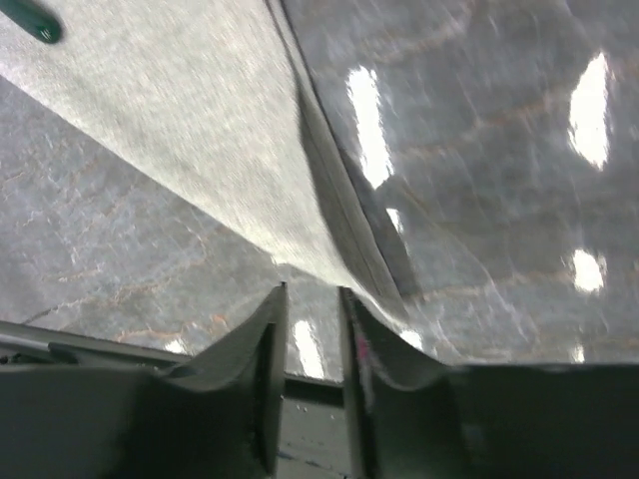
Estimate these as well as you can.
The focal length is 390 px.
Which lies at a shorter distance from the camera: the surface at (400,294) or the surface at (265,258)?
The surface at (400,294)
If I'm looking through this camera, how far away is the surface at (315,159)? A rough figure will do. Write numbers in words.
Seven inches
I'm wondering how far the surface at (400,294) is from the surface at (489,226). A rough figure will do. Write numbers in words.
Two inches
Give me the depth of the surface at (446,329). A rough figure will do. Write numbers in words.
Eight inches
Between the surface at (201,49) and the surface at (38,204), which is further from where the shot was taken?
The surface at (38,204)
Say the depth of the surface at (489,226). A rough figure will do. Write numbers in words.
Six inches
So how far is the surface at (38,204) from the surface at (315,159)? A rough figure will do. Write numbers in words.
Ten inches
